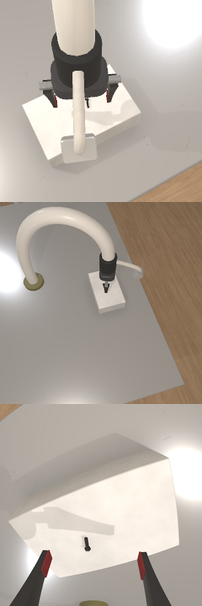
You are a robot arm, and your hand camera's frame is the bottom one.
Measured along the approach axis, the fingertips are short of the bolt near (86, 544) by 2.4 centimeters.
